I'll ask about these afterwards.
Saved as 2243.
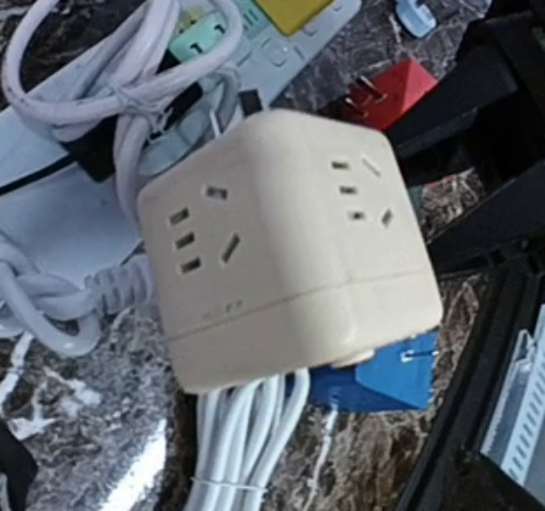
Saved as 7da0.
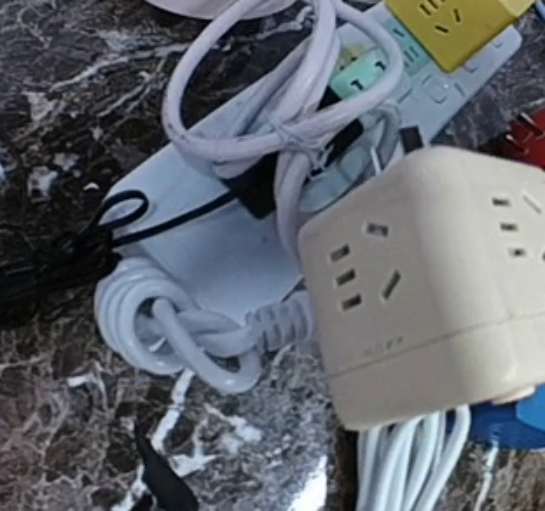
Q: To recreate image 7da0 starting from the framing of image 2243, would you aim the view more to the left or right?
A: left
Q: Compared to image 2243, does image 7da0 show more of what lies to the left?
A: yes
